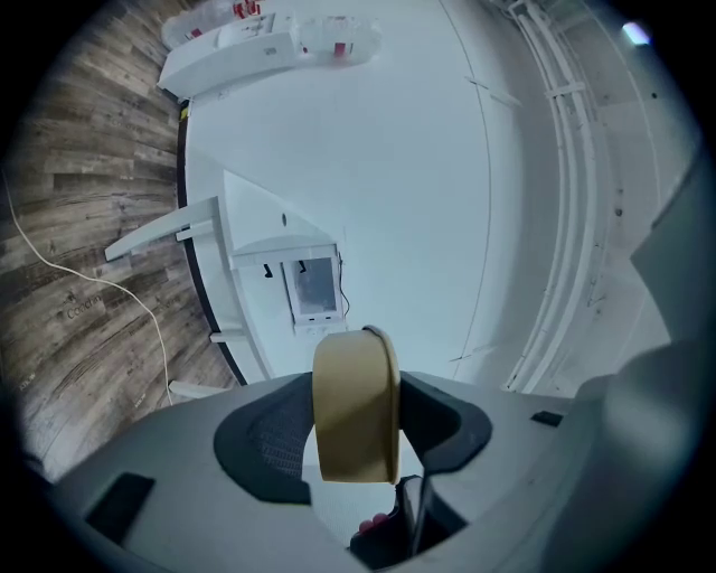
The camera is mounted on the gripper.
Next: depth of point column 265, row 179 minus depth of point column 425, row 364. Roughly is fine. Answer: -73 cm
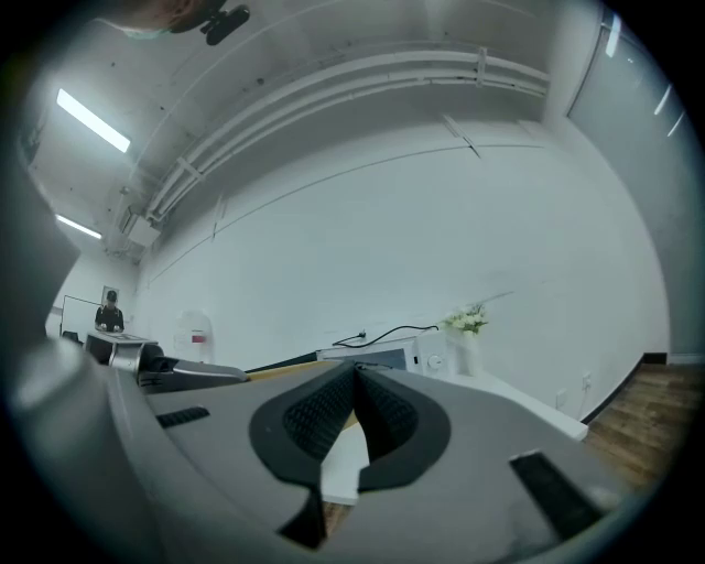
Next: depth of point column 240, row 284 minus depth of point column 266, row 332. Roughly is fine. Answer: 17 cm
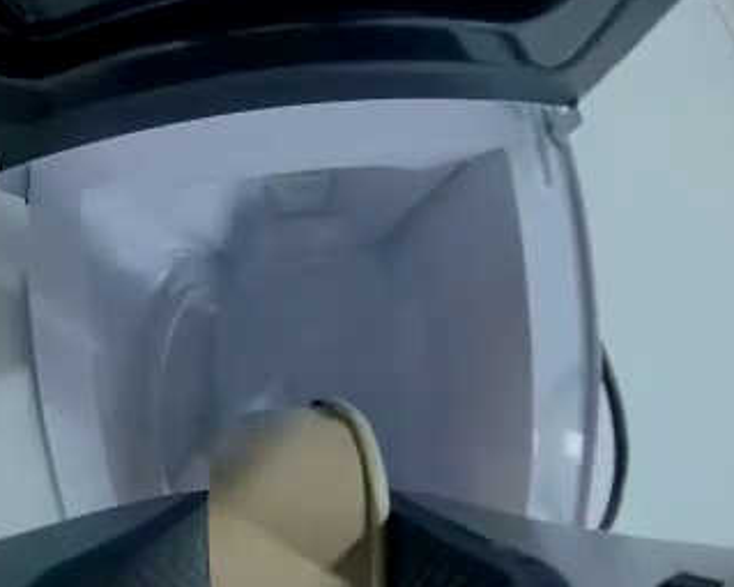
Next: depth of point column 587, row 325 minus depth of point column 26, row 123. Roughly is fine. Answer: 6 cm
